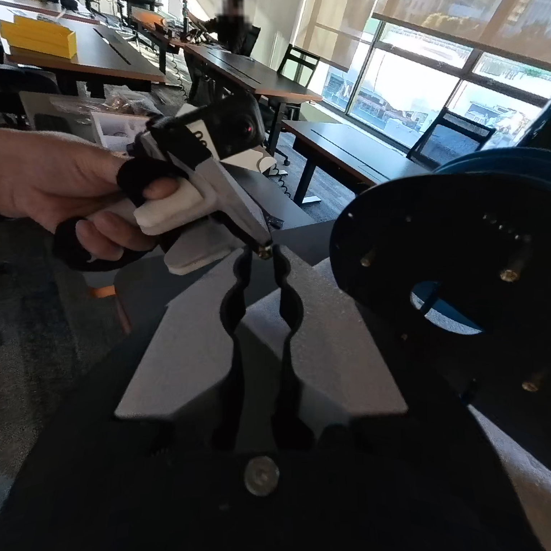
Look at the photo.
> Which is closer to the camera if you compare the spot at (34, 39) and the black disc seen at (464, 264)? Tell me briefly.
The black disc seen at (464, 264) sits closer.
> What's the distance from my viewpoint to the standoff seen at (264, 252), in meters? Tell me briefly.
Somewhere near 0.15 meters.
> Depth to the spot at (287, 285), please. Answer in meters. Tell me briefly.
The depth is 0.11 meters.
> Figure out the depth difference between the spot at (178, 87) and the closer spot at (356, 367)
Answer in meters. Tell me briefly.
About 4.11 meters.
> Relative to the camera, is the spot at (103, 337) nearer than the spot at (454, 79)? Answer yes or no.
Yes
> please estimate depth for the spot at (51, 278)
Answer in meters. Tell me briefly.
The depth is 1.40 meters.
